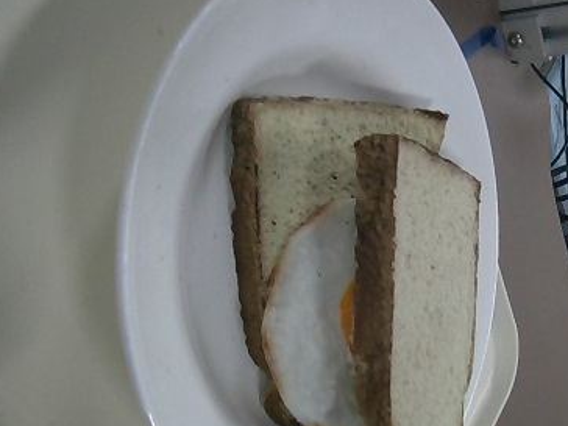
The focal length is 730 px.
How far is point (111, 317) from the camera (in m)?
0.23
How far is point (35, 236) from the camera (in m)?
0.20
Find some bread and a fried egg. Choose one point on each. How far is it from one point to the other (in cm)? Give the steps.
Bread: at (417, 198), depth ≈ 26.8 cm
Fried egg: at (306, 326), depth ≈ 26.8 cm
Gap in the image plane ≈ 6.3 cm
Depth gap = 26.8 − 26.8 = 0.0 cm
Total distance = √(gap in the image plane² + depth gap²) = √(6.3² + 0.0²) = 6.3 cm
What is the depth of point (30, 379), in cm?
20.6
